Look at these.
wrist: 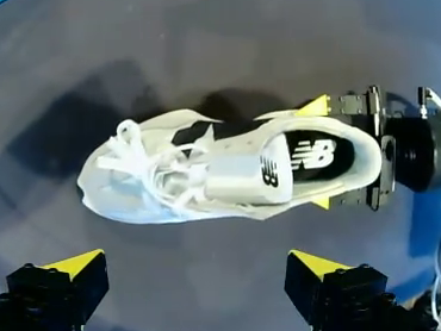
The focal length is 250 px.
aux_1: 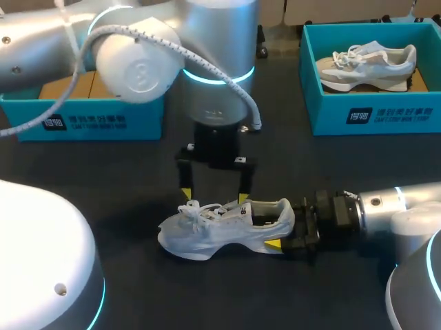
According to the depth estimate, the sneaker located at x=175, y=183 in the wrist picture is 0.20 metres from the camera.
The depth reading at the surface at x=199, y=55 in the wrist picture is 0.26 metres.
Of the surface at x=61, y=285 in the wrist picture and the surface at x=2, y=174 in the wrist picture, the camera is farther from the surface at x=2, y=174 in the wrist picture.
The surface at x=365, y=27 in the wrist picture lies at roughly 0.27 metres from the camera.
